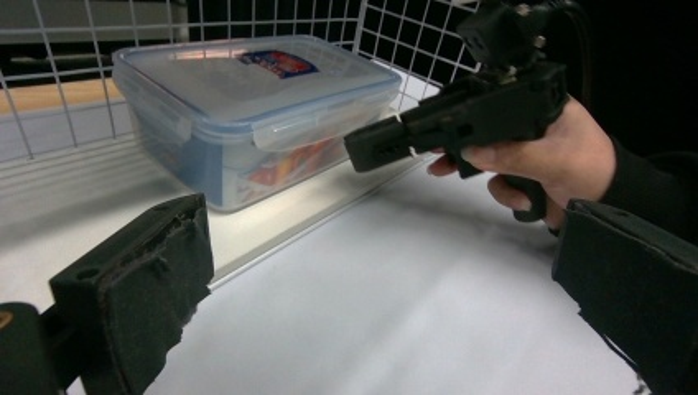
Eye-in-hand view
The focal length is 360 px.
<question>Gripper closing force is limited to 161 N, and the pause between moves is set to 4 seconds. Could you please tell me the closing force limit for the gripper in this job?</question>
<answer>The gripper's closing force is limited to 161 N.</answer>
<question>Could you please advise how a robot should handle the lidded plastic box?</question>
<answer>Please grip it gently by its sides and keep it level, taking care not to unclip the lid.</answer>
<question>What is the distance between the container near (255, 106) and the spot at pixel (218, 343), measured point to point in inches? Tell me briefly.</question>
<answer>About 5.3 in apart.</answer>
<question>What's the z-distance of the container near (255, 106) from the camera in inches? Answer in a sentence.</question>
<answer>Its depth is about 8.6 in.</answer>
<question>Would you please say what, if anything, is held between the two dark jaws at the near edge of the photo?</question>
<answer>Nothing</answer>
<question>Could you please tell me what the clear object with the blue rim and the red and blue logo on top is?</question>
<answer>A plastic food storage container</answer>
